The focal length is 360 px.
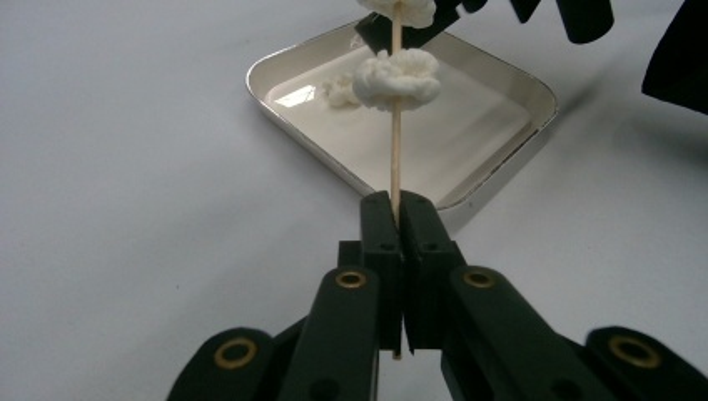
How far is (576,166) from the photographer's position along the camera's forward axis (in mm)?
213

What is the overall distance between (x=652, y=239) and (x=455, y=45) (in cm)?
17.1

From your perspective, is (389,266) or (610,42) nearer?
(389,266)

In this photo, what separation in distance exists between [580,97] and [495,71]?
0.224ft

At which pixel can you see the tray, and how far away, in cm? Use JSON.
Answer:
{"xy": [503, 79], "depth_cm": 24.5}

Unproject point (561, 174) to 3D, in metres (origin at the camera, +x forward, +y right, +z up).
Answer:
(0.208, 0.119, 0.015)

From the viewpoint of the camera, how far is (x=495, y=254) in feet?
0.561

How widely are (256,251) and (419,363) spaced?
0.083 meters

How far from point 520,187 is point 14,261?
241 mm

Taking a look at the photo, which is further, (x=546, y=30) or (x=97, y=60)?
(x=546, y=30)

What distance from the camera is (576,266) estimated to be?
0.170m

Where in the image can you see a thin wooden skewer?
[396, 159]

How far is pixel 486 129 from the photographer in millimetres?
224

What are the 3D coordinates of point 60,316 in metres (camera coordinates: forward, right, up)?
(0.139, -0.113, -0.045)

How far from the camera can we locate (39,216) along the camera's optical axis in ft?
0.541

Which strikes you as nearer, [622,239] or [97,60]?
[622,239]

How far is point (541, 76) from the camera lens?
27.2cm

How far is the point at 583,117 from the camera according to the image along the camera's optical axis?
24.3 cm

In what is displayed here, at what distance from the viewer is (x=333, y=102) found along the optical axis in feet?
0.720
